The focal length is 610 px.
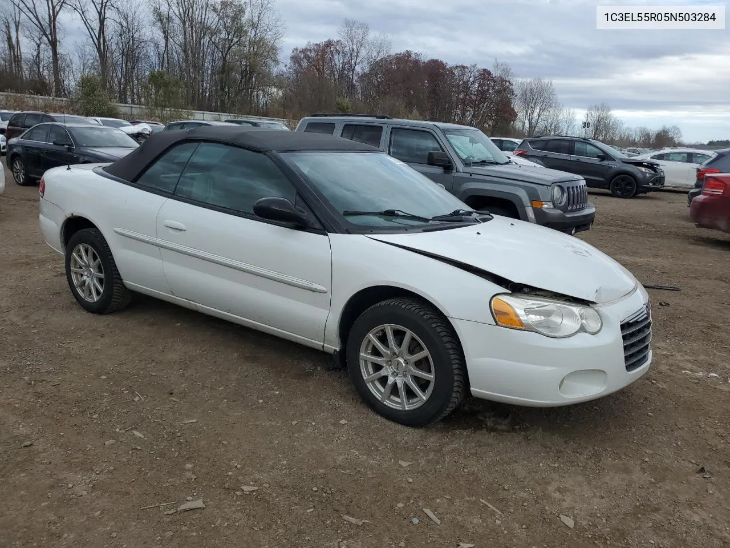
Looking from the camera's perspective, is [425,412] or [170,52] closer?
[425,412]

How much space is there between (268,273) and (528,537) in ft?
7.04

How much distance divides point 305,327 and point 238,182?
115 cm

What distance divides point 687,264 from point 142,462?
24.8 feet

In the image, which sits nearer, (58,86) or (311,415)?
(311,415)

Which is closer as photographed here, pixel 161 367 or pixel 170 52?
pixel 161 367

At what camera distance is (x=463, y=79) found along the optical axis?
241 feet

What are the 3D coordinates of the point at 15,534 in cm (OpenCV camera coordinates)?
(-145, 108, 252)

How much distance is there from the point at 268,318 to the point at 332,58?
68.8m

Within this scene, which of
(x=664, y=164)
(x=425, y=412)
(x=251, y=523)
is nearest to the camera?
(x=251, y=523)

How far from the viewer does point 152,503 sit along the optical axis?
9.03 feet

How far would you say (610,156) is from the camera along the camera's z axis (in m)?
17.8

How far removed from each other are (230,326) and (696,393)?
346 centimetres

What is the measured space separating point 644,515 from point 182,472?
7.22ft

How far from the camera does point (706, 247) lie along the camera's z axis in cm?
966

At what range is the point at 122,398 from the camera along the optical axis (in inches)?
146

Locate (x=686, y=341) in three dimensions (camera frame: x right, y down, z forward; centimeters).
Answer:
(266, 56, 504)

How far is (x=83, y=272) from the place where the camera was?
16.6ft

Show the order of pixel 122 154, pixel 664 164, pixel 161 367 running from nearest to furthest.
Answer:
pixel 161 367
pixel 122 154
pixel 664 164

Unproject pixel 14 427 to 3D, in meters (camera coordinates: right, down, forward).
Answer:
(-1.93, 0.84, 3.34)

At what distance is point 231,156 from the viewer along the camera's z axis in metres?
4.29

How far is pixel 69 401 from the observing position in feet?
12.0

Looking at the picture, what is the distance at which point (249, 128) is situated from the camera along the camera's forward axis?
4.75 m
